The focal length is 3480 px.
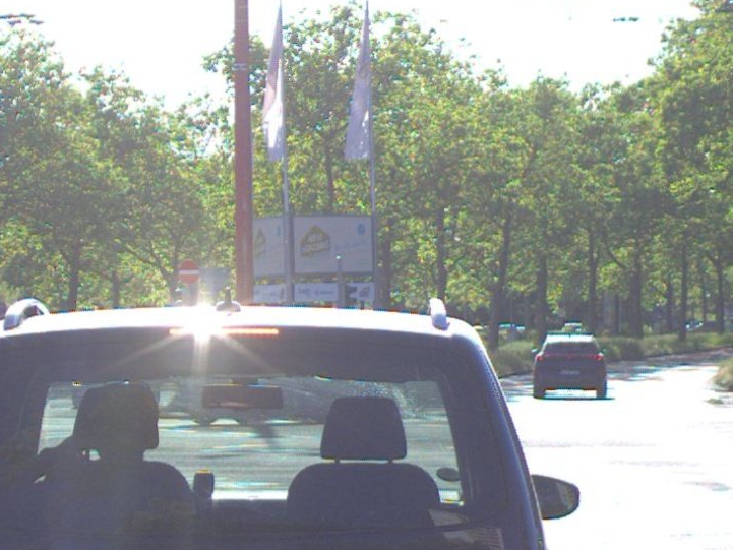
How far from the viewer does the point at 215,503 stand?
32.2 ft

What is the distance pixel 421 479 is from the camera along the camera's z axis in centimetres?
803

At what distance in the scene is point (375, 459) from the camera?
8076 mm

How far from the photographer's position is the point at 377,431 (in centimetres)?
818

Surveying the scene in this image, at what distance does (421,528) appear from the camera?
805 cm

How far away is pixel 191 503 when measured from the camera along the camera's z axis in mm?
9731

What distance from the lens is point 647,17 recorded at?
4087 centimetres
